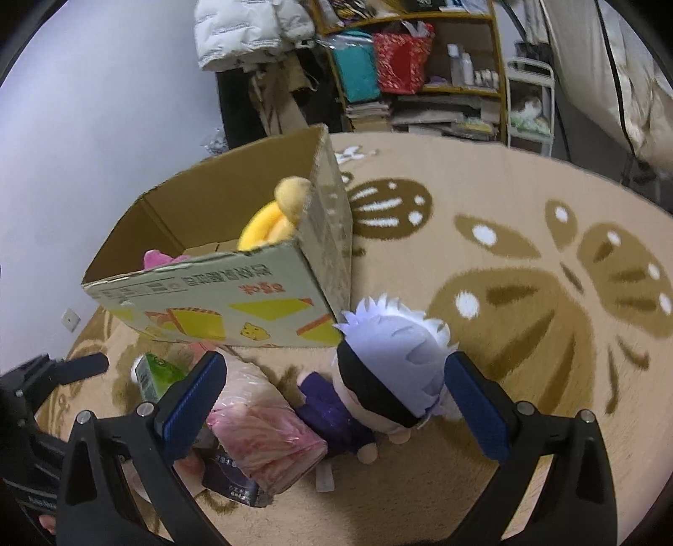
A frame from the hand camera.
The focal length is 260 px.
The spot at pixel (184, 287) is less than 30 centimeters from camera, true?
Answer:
yes
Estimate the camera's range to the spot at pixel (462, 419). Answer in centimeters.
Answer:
approx. 13.2 centimeters
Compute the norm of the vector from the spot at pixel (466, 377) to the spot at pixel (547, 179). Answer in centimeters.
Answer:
approx. 35.1 centimeters
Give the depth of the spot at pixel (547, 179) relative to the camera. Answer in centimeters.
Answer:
approx. 25.5 centimeters
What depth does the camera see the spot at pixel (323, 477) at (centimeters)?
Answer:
approx. 12.0 centimeters
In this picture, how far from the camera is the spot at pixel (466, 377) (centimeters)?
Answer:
approx. 8.3 centimeters
